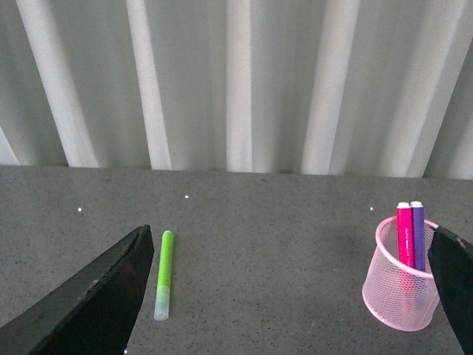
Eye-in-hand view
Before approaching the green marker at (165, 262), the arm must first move 12.6 cm to the left and 25.7 cm down.
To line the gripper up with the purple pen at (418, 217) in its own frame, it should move 15.4 cm to the right and 14.6 cm down.
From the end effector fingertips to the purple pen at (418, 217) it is 28.9 cm.
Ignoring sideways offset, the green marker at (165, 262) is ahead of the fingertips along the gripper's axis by 24.6 cm.
